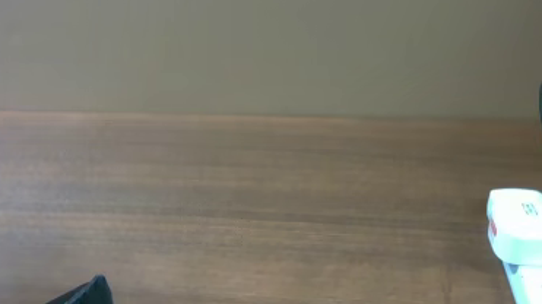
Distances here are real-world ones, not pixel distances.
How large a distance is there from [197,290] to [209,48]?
0.348 metres

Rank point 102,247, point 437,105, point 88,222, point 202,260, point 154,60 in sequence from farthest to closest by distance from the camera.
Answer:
point 154,60, point 437,105, point 88,222, point 102,247, point 202,260

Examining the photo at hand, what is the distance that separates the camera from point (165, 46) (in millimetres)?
634

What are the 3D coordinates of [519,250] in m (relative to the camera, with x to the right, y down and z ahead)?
(0.173, 0.069, 0.311)

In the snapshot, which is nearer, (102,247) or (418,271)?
(418,271)

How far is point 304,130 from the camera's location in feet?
1.969

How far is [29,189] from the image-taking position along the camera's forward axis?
0.521 metres

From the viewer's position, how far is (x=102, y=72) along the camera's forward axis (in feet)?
2.194

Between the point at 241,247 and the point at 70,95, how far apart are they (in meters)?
0.412

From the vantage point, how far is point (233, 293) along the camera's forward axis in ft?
1.187

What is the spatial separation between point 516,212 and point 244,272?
210 mm

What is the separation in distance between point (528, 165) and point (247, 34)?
370 mm

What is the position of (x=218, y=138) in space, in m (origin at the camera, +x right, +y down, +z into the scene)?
(-0.062, -0.017, 0.600)

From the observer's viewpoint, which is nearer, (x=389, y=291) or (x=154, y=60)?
(x=389, y=291)

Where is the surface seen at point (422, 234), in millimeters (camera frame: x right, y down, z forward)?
(132, 72, 400)

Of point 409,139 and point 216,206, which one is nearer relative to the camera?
point 216,206

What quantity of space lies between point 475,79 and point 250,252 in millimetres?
373

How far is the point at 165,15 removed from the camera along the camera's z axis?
0.614 m

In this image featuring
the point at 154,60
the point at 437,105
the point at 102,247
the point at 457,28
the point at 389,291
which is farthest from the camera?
the point at 154,60

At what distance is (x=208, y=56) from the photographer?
630 mm

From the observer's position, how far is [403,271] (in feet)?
1.189

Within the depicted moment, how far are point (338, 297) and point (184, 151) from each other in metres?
0.291

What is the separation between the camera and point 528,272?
31.2cm
